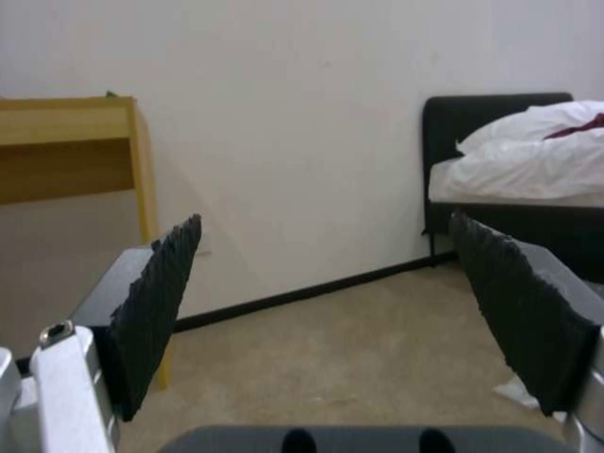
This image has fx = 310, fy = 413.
Okay, the bed at pixel <523, 167> versus pixel <135, 182>: which one's closer to the camera? Reply in plain English. Pixel <135, 182> is the nearer one.
Okay, pixel <103, 260> versus pixel <283, 27>: which one's closer to the camera? Reply in plain English. Pixel <103, 260> is the nearer one.
Okay, pixel <394, 269> versus pixel <223, 204>: which one's closer to the camera? Reply in plain English. Pixel <223, 204> is the nearer one.
Okay, pixel <102, 224> versus pixel <470, 342>: which one's closer to the camera? Reply in plain English. Pixel <470, 342> is the nearer one.
